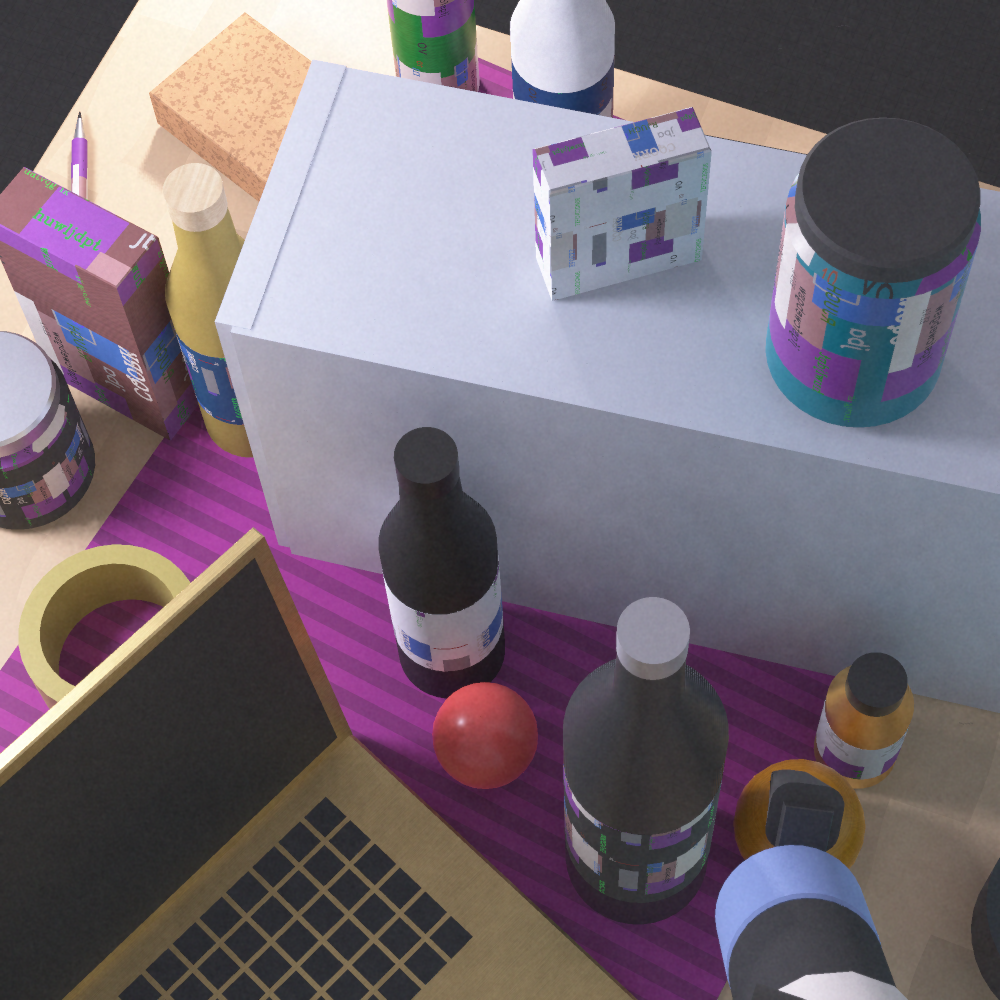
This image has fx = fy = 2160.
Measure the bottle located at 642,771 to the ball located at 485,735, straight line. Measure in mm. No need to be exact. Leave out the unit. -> 188
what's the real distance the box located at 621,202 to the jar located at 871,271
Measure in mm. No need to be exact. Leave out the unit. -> 141
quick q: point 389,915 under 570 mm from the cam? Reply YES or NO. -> NO.
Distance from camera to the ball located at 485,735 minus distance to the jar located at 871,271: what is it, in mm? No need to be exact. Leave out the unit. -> 254
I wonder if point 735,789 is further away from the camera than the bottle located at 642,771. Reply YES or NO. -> YES.
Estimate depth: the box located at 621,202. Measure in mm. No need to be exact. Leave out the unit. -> 972
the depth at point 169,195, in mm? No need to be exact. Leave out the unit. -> 1080
